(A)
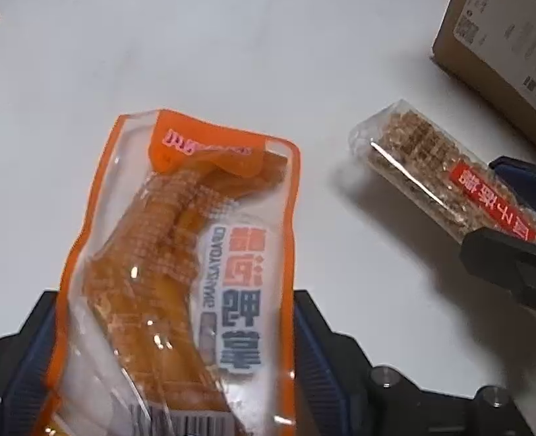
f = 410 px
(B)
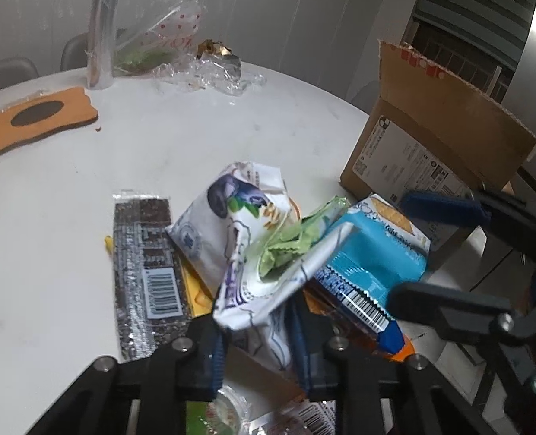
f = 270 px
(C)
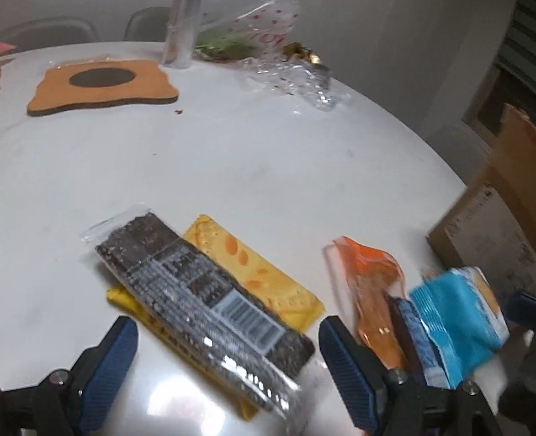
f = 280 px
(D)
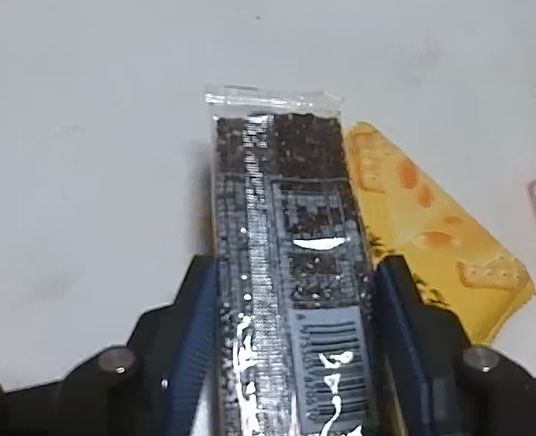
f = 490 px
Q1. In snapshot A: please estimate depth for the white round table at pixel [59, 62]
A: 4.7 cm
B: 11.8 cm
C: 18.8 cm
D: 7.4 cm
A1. C

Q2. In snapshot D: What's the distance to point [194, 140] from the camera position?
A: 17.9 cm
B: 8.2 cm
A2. A

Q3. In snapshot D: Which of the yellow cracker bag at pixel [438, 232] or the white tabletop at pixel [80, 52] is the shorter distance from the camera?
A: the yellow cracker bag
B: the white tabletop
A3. A

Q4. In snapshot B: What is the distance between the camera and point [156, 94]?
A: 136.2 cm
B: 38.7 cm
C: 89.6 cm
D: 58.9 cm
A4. B

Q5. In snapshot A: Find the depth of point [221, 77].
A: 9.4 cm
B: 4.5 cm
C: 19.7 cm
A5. C

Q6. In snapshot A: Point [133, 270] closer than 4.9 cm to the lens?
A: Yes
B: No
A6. B

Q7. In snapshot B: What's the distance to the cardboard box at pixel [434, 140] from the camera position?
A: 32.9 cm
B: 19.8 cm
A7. B

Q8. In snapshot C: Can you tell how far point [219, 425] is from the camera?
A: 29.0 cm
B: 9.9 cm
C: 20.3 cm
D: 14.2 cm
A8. B

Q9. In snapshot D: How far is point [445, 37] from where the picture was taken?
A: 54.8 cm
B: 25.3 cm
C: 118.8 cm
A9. B

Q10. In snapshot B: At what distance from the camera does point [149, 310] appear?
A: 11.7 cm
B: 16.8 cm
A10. A

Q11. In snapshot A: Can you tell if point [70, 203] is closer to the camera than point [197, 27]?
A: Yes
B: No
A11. A

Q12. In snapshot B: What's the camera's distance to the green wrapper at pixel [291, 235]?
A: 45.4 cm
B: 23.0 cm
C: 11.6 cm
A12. C

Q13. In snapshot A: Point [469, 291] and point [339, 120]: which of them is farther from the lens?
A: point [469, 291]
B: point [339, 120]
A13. B

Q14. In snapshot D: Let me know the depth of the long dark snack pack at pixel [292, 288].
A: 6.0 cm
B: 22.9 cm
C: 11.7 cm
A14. C

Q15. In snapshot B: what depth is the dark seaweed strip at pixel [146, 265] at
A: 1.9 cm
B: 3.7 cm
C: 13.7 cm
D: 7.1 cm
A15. C

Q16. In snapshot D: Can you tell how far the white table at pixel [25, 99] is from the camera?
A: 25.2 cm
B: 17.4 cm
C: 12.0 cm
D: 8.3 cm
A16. B

